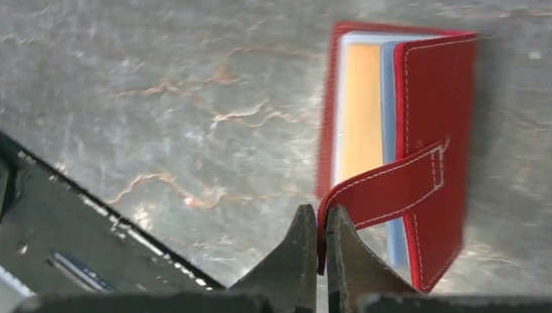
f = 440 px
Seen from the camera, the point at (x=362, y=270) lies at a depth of 88 mm.
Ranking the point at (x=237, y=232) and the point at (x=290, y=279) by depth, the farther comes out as the point at (x=237, y=232).
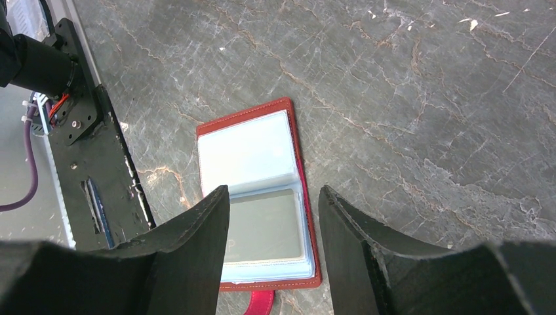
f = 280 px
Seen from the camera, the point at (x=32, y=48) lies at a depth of 334 mm.
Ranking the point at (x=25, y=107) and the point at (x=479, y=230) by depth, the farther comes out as the point at (x=25, y=107).
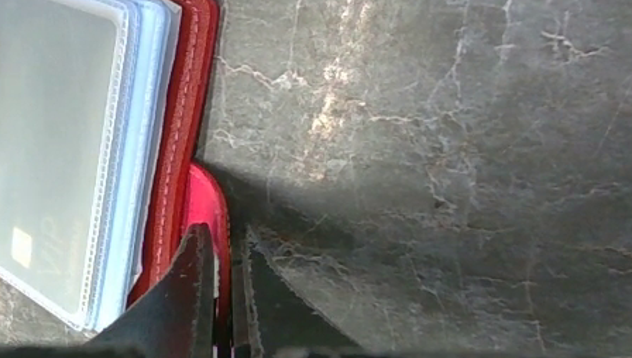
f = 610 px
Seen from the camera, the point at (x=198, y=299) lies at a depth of 95 mm.
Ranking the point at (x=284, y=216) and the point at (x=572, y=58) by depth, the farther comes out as the point at (x=284, y=216).
